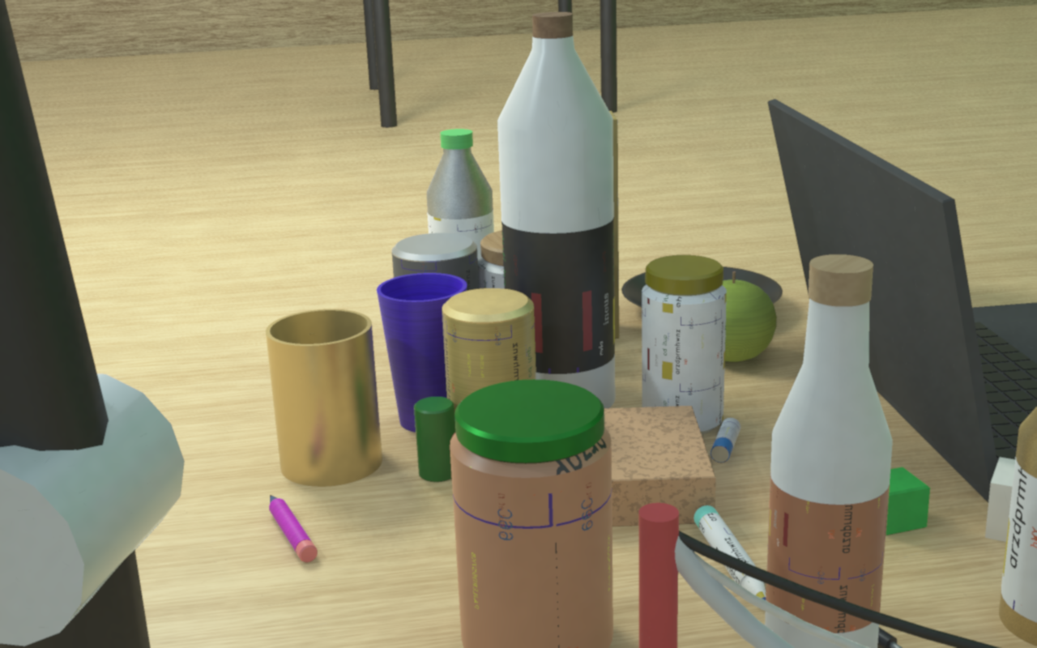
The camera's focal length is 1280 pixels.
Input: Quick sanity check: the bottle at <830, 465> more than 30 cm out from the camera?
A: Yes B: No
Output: A
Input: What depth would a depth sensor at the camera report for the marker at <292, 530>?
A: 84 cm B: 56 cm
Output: A
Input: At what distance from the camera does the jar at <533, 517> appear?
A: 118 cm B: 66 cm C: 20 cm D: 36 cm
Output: B
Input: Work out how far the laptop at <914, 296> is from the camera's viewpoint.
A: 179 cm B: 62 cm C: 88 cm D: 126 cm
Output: C
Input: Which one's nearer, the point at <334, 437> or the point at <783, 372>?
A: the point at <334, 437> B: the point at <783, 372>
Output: A
